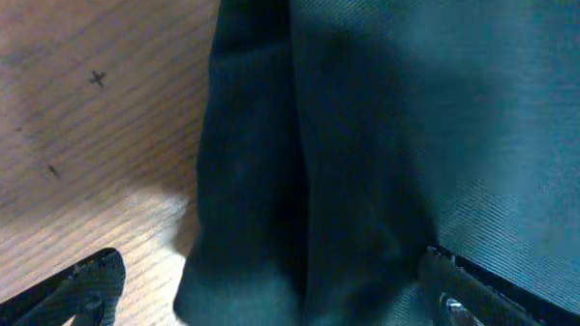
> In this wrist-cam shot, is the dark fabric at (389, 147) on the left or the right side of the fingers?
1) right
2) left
1) right
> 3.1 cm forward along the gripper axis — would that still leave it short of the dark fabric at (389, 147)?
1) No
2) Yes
1) No
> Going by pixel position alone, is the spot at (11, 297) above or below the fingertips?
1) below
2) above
1) below
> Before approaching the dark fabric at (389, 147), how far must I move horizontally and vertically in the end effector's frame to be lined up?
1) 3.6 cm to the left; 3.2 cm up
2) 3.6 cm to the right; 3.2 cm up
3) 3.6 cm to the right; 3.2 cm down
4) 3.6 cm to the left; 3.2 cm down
2) 3.6 cm to the right; 3.2 cm up
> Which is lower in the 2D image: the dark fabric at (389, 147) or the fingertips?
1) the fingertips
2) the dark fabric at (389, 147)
1) the fingertips
